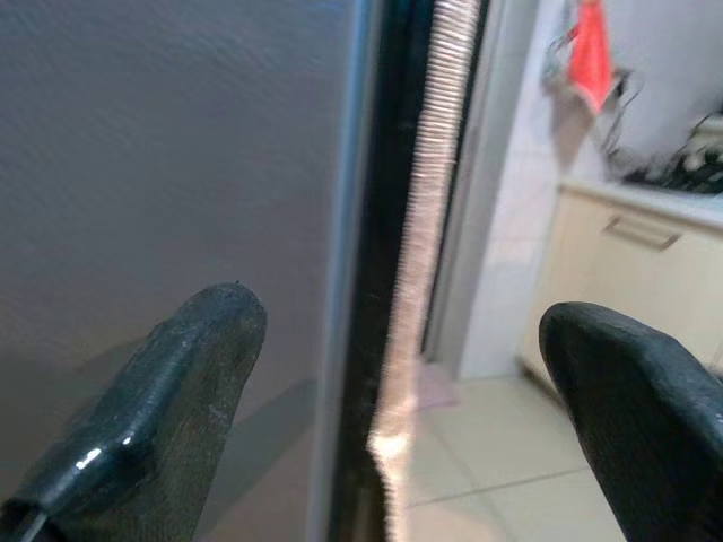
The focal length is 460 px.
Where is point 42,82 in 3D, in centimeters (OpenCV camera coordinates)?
(-7.7, -4.6, 11.0)

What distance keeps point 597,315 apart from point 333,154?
9.1cm

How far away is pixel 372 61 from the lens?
139mm

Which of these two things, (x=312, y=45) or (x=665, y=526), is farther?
(x=312, y=45)

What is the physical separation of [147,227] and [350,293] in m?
0.07

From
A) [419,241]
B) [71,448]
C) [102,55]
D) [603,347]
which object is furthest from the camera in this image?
[419,241]

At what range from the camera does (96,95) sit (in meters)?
0.11

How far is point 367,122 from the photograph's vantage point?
0.476 ft

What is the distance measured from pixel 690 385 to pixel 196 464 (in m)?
0.07

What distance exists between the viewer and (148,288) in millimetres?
136

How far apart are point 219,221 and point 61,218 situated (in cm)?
4.1

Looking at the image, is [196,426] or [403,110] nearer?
[196,426]

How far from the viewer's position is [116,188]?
0.12 m

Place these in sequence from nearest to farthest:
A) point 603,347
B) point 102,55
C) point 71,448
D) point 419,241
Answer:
point 71,448, point 603,347, point 102,55, point 419,241

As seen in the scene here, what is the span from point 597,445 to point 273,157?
0.11 metres

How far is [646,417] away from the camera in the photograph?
67 mm

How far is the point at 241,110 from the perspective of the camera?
12.8 cm

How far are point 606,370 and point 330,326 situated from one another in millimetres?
105

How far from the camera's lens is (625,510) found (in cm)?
7.1

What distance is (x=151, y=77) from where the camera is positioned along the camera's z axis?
117 mm

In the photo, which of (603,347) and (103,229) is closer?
(603,347)

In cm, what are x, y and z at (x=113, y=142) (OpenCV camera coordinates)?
(-6.6, -3.4, 11.9)

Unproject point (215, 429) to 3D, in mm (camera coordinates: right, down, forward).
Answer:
(-25, 27, 78)
